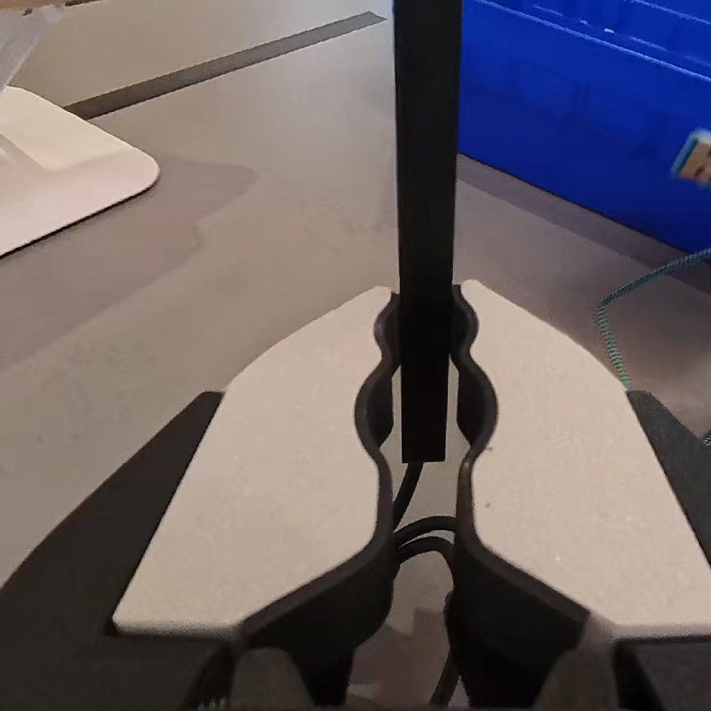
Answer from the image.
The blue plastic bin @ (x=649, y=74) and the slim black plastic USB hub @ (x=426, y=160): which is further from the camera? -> blue plastic bin
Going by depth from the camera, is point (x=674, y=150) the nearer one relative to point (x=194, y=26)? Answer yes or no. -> Yes.
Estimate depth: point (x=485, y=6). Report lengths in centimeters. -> 33.6
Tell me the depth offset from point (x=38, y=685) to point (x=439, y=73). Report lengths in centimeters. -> 3.1
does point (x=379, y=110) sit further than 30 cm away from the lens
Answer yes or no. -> Yes.
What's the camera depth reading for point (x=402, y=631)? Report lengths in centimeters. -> 20.0
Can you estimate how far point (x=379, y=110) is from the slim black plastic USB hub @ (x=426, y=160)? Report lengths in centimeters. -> 39.0
